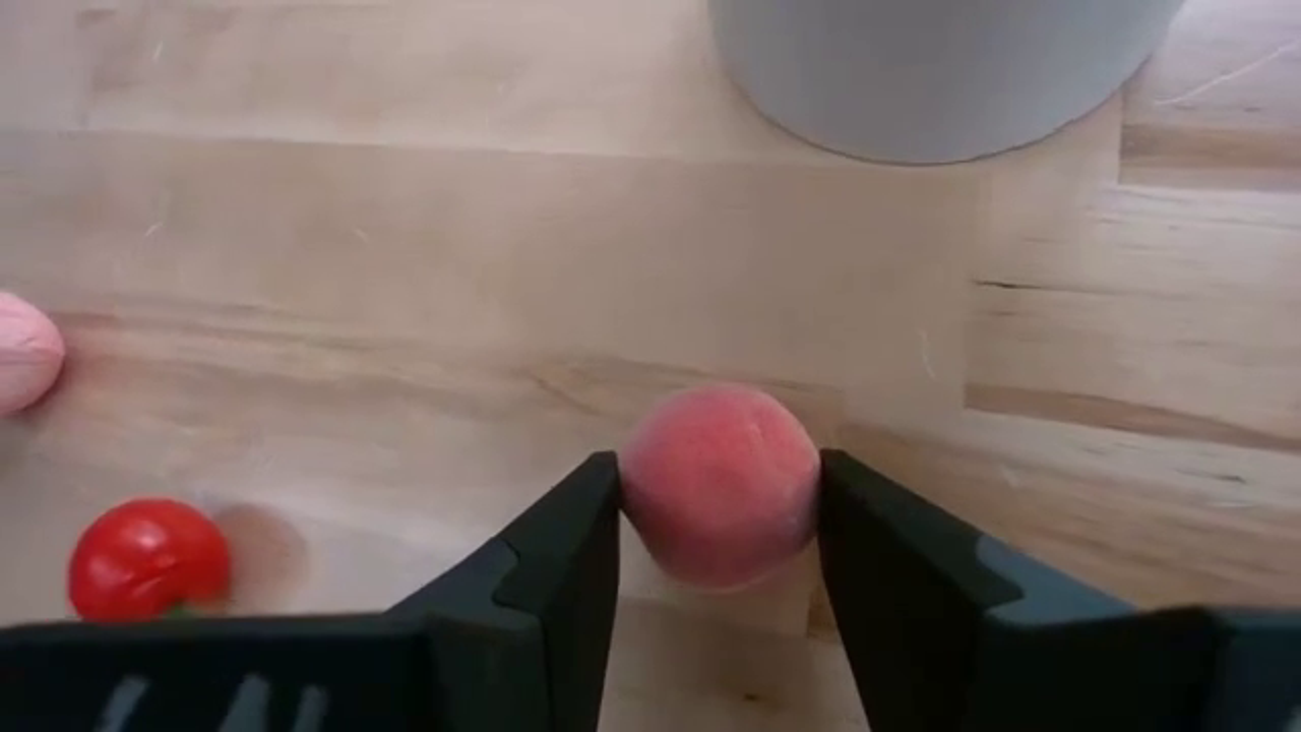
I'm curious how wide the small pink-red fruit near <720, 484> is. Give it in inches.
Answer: 1
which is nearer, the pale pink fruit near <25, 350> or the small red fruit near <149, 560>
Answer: small red fruit
